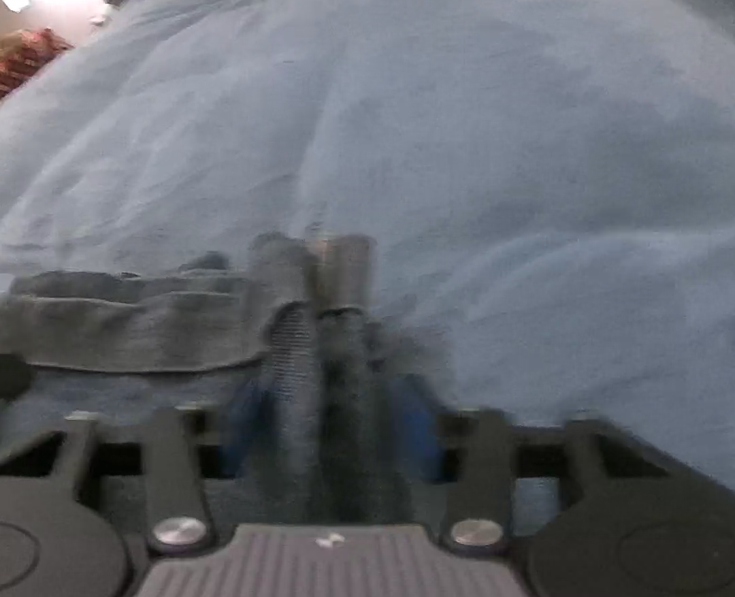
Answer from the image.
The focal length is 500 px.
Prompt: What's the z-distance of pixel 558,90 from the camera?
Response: About 24.7 centimetres.

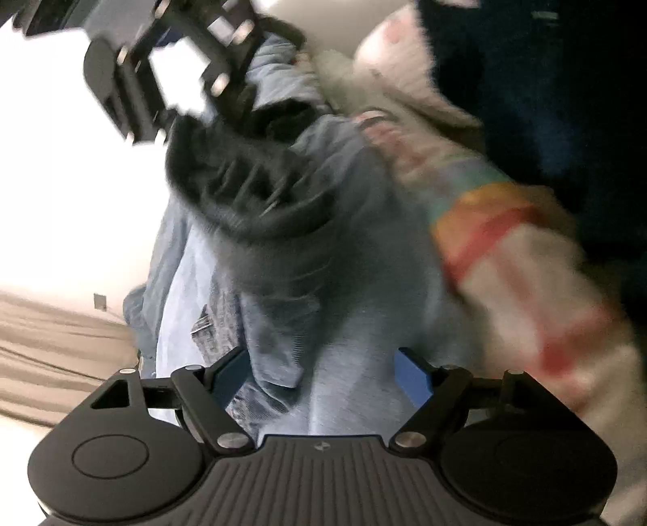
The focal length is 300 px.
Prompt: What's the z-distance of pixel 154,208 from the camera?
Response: About 120.7 centimetres.

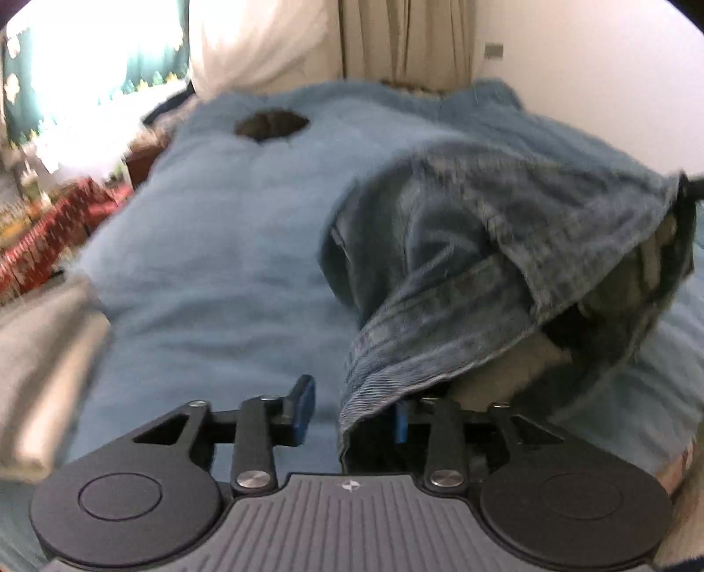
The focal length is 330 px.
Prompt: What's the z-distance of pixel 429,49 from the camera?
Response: About 133.2 centimetres.

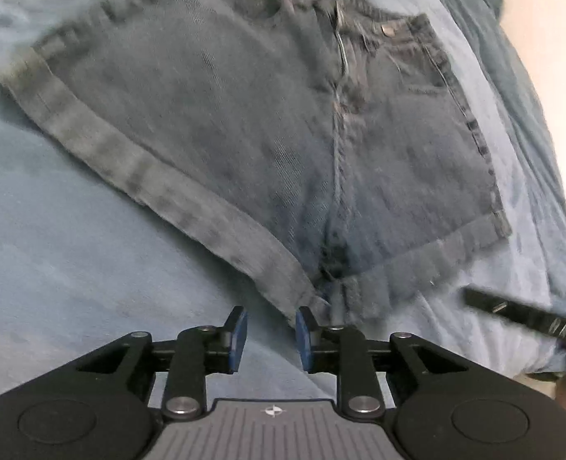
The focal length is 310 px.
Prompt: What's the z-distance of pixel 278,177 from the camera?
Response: About 22.2 centimetres.

